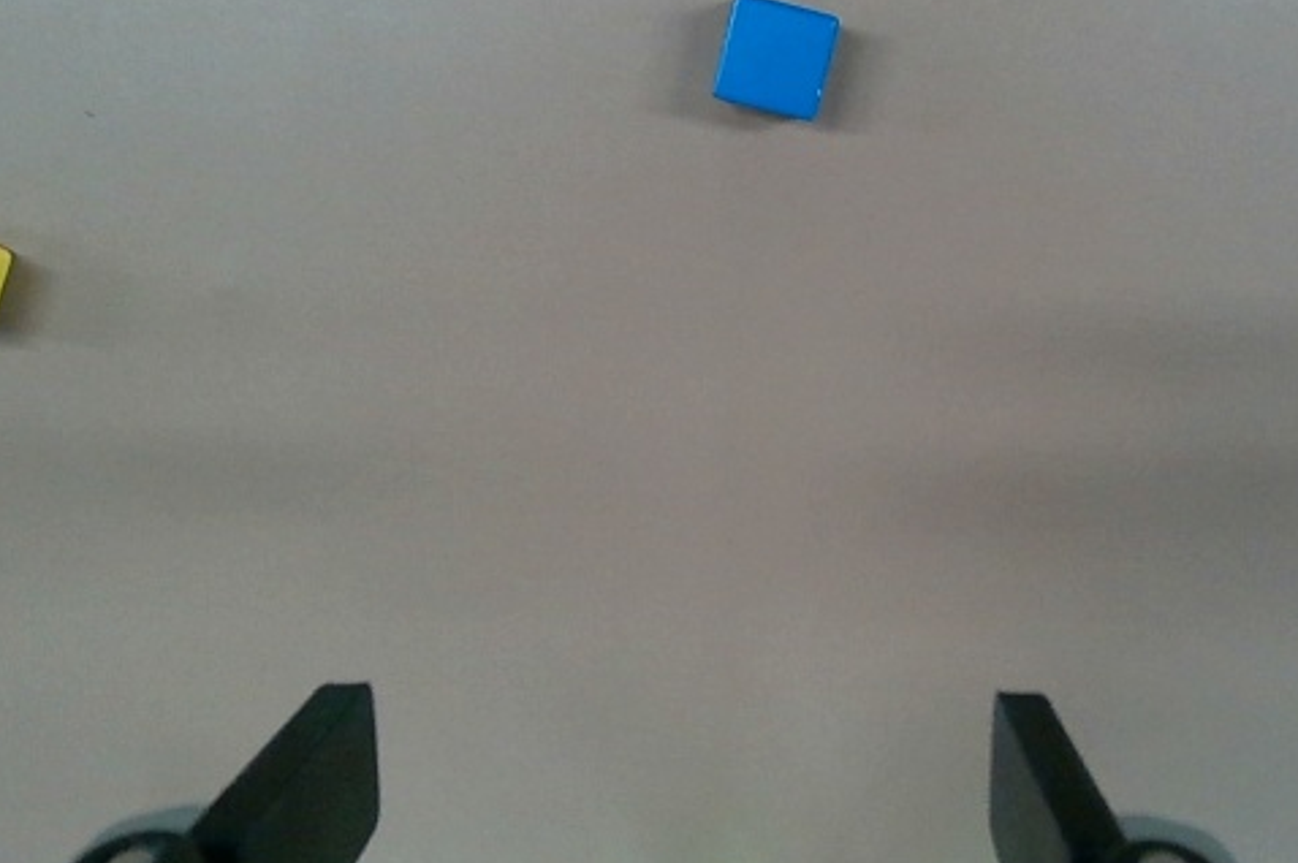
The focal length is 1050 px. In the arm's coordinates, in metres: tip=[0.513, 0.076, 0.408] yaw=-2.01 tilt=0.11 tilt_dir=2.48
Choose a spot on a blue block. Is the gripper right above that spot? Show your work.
Blue block: at (777, 47)
Spot straight below the gripper: (755, 274)
Offset right in the image ≈ 0.014 m
Offset up in the image ≈ 0.117 m
Image right, in the arm's axes = (cos(yaw), sin(yaw)) = (cos(-2.01), sin(-2.01)) = (-0.425, -0.905)
Image up, in the arm's axes = (-sin(yaw), cos(yaw)) = (0.905, -0.425)
Move = offset right × image right + offset up × image up = 0.014 × (-0.425, -0.905) + 0.117 × (0.905, -0.425) = (0.100, -0.062) m
New position = tip + move = (0.513, 0.076) + (0.100, -0.062) = (0.613, 0.014) m
Length of the move = √(0.100² + (-0.062)²) = 0.118 m
Lined up (within 0.02 m)? 0.118 ≥ 0.02, so no
